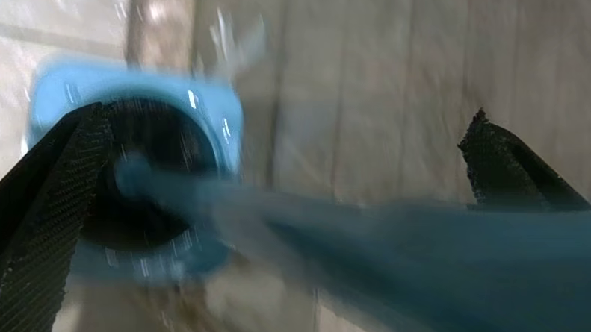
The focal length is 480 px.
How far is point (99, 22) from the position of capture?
0.342 m

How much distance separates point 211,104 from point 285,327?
25.5cm

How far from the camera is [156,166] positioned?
216 millimetres

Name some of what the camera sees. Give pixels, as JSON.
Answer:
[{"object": "toilet brush", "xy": [359, 239]}]

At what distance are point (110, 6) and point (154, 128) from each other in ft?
0.608

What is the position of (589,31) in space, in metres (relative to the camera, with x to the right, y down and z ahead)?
(0.380, -0.176, 0.659)

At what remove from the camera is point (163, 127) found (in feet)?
0.703

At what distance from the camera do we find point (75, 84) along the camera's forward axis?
0.192 m

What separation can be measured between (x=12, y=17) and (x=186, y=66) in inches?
5.07

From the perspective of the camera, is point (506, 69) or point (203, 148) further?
point (506, 69)

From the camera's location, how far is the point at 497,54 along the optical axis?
0.560m

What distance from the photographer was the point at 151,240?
21.8 centimetres

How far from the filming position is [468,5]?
53.0cm

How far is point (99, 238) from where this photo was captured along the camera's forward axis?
0.679 ft

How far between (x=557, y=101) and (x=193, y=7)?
0.484m

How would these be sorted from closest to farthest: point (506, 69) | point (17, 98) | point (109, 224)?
point (109, 224)
point (17, 98)
point (506, 69)

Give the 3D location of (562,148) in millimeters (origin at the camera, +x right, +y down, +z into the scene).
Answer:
(321, -22, 614)

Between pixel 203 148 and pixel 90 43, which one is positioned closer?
pixel 203 148
